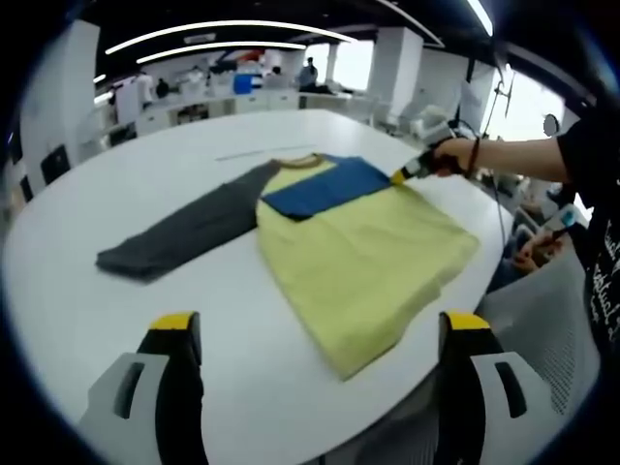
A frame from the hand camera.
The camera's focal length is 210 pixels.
quick q: the spot at pixel 286,90 under 100 centimetres from the cam?
Answer:
no
ok so the brown collar at 302,160 and the grey sleeve at 180,232, which one is further away from the camera in this shot
Answer:
The brown collar is the more distant one.
From where this photo was taken, how far away is the garment at 363,261? Measure in cm.
Answer:
Estimated at 25.9 centimetres.
the depth at the spot at pixel 422,315? Measure in cm.
Answer:
I'd say 20.5 centimetres.
So how far away from us is the spot at pixel 220,182 in this picture? Measure in cm.
Answer:
Its depth is about 37.0 centimetres.
What's the depth to the spot at pixel 397,194? Measure in cm.
Answer:
40.9 centimetres.
Is distance camera to the spot at pixel 399,201 smaller than 20 centimetres?
Answer:
no
